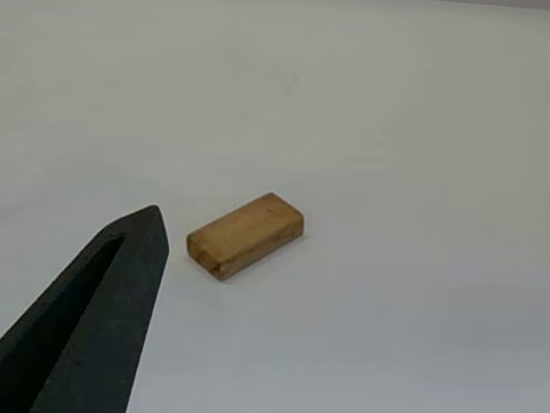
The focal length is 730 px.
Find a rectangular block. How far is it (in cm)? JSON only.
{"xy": [227, 245], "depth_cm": 38.6}
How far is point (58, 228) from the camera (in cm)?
40.7
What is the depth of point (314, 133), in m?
0.504
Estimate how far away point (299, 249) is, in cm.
40.8
